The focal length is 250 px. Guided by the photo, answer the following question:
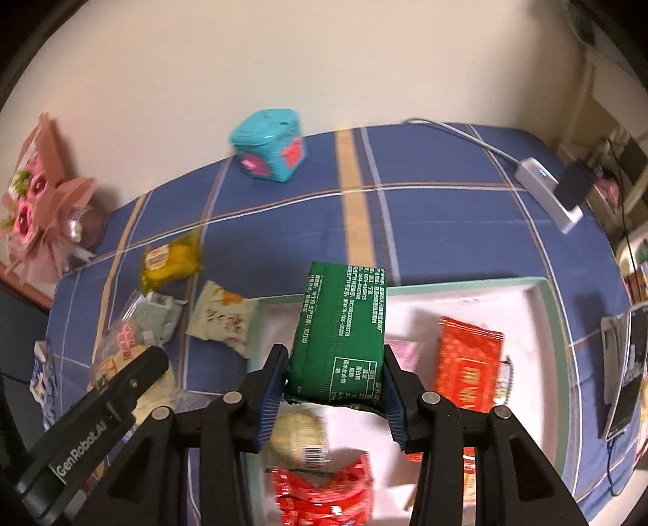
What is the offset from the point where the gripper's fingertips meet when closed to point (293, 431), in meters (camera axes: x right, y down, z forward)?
(-0.028, 0.080, 0.045)

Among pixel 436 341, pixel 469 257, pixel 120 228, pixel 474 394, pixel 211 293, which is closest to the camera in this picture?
pixel 474 394

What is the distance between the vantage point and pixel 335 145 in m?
0.335

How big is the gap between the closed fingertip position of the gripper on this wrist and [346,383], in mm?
33

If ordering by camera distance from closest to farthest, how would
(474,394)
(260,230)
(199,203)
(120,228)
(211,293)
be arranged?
1. (474,394)
2. (211,293)
3. (260,230)
4. (199,203)
5. (120,228)

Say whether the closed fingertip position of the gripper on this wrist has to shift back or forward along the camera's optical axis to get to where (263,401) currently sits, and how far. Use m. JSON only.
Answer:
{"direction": "back", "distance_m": 0.055}

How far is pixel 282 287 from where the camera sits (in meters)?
0.251

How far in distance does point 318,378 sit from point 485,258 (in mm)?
222

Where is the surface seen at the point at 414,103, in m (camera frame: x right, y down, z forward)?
(0.138, -0.291, 0.304)

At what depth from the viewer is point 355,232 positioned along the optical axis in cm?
26.1

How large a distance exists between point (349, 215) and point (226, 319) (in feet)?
0.564

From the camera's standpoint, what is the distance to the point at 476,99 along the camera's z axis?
277 millimetres

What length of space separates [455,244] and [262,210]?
0.232 metres

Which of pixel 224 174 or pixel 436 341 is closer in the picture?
pixel 436 341

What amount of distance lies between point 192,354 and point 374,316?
22.2 cm

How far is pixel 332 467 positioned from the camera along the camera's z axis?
17.3cm

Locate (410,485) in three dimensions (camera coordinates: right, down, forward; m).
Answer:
(0.072, 0.174, 0.155)

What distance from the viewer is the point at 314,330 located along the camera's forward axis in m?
0.110

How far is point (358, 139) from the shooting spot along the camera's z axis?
1.093 ft

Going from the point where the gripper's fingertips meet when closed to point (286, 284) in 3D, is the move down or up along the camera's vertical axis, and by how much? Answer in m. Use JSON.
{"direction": "up", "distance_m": 0.037}

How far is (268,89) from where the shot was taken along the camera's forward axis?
0.917ft

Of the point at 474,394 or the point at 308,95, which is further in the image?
the point at 308,95

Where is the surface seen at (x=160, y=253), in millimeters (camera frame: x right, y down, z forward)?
(-197, -37, 246)

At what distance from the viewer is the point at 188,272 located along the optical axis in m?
0.270

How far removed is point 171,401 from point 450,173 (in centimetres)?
37.0

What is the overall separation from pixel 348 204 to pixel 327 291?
0.187 metres

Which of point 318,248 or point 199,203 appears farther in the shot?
point 199,203
